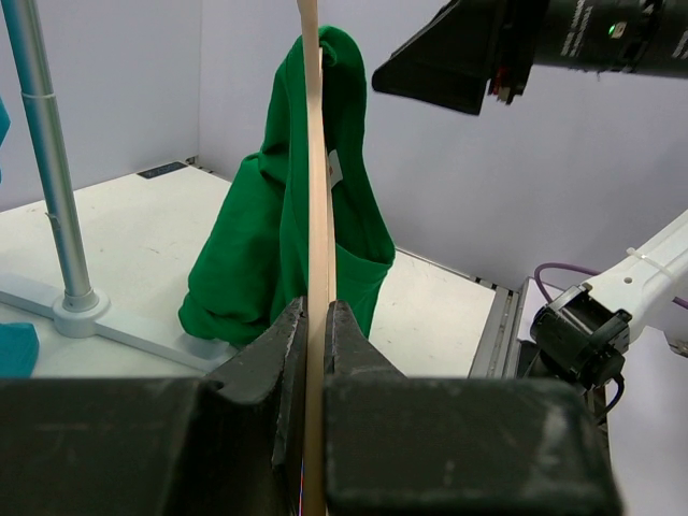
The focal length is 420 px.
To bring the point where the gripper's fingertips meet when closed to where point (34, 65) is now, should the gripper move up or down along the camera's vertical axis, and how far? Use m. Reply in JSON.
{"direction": "up", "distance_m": 0.169}

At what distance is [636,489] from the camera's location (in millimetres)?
437

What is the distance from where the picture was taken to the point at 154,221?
0.687m

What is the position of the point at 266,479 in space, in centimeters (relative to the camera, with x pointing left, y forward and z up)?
(1.1, 6.6, -3.4)

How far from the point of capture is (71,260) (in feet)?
1.398

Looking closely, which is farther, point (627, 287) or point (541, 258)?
point (541, 258)

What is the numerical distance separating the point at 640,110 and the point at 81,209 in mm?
851

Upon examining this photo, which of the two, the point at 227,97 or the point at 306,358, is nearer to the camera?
the point at 306,358

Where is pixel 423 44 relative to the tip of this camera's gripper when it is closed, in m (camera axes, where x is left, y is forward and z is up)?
(-0.061, 0.117, 0.155)

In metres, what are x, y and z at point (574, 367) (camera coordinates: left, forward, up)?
(-0.242, 0.424, -0.107)

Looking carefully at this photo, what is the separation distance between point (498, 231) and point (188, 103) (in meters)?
0.671

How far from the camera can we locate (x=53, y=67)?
62.0 centimetres

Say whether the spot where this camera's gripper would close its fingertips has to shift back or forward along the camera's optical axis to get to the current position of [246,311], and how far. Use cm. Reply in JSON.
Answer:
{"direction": "forward", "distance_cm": 24.9}

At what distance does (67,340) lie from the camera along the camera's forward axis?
456mm

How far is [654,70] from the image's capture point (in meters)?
0.246

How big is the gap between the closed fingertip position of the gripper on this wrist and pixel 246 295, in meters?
0.256

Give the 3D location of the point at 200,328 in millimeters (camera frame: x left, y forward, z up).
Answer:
(137, 425, -67)

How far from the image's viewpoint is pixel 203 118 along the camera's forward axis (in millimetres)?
920

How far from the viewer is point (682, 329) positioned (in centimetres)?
67.8

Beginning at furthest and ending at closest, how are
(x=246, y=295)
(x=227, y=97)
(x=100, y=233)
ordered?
1. (x=227, y=97)
2. (x=100, y=233)
3. (x=246, y=295)

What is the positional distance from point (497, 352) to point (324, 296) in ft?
1.683

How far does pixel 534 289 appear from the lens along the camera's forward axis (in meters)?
0.721

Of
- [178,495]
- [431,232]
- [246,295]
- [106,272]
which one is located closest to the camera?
[178,495]

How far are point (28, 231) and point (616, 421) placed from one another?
828mm

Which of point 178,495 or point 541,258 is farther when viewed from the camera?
point 541,258

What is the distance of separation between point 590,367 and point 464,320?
214mm

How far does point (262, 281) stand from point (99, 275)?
0.290 m
